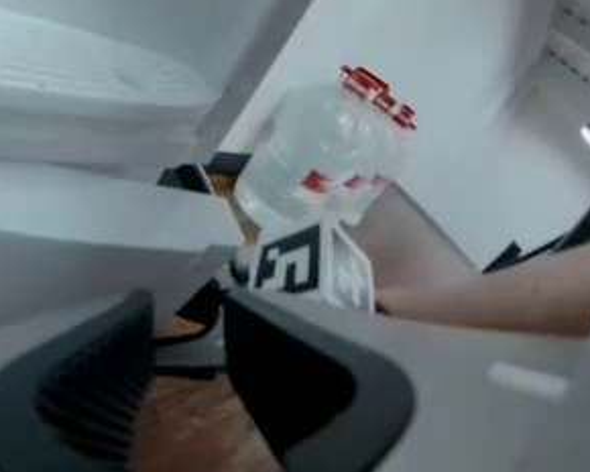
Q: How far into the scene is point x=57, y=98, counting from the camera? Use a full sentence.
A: In camera coordinates, point x=57, y=98 has a depth of 7 cm.
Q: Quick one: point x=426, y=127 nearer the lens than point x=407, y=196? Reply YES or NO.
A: YES
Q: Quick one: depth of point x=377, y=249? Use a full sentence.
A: Judging by eye, point x=377, y=249 is 148 cm from the camera.
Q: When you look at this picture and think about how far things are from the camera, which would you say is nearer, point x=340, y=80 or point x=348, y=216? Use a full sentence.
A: In this photo, of point x=340, y=80 and point x=348, y=216, the one closer to the camera is point x=340, y=80.
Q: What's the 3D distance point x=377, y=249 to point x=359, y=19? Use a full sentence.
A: The vector from point x=377, y=249 to point x=359, y=19 has a length of 96 cm.
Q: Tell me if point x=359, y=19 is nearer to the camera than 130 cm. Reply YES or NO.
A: YES
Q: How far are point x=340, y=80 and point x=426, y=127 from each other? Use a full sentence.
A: In the real scene, point x=340, y=80 and point x=426, y=127 are separated by 148 cm, point to point.
